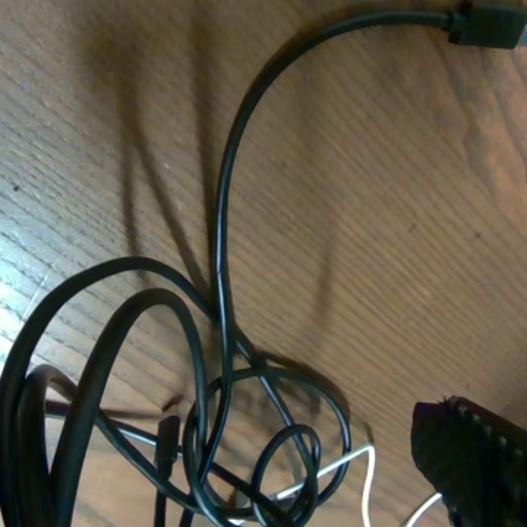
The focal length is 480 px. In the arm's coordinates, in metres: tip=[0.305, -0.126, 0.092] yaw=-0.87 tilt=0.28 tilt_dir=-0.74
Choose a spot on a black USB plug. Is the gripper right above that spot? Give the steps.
Black USB plug: pixel (488, 27)
Spot straight below the gripper: (135, 247)
Offset right in the picture: about 0.138 m
Offset up in the picture: about 0.080 m
Picture right, in the arm's axes = (cos(yaw), sin(yaw)) = (cos(-0.87), sin(-0.87)) = (0.645, -0.764)
Picture up, in the arm's axes = (-sin(yaw), cos(yaw)) = (0.764, 0.645)
Move = offset right * picture right + offset up * picture up = 0.138 * (0.645, -0.764) + 0.080 * (0.764, 0.645) = (0.150, -0.054) m
New position = tip + move = (0.305, -0.126) + (0.150, -0.054) = (0.455, -0.180) m
Distance to move = sqrt(0.150^2 + (-0.054)^2) = 0.159 m
Lined up (within 0.02 m)? 0.159 >= 0.02, so no
